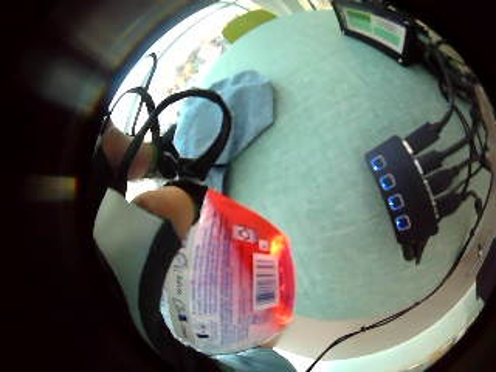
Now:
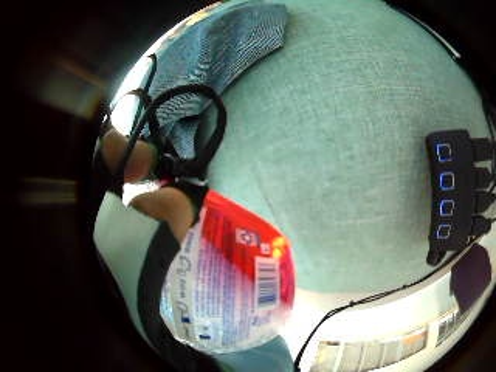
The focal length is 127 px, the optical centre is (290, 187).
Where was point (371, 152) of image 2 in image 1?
[329, 181]
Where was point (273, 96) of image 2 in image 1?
[270, 156]
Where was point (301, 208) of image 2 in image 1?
[293, 228]
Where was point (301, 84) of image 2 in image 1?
[285, 147]
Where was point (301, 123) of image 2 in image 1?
[287, 170]
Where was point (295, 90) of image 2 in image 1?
[282, 151]
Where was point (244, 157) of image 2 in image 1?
[255, 194]
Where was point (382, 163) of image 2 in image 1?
[339, 186]
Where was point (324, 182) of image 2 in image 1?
[305, 206]
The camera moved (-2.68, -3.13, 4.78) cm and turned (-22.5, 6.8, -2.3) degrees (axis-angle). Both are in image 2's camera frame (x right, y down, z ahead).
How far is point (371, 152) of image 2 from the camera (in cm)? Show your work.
Match in image 1: (329, 181)
Lens distortion: too large to triangulate
Depth by eye ~ 7.2 cm
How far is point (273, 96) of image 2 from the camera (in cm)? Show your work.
Match in image 1: (270, 156)
Lens distortion: too large to triangulate
Depth by eye ~ 8.0 cm
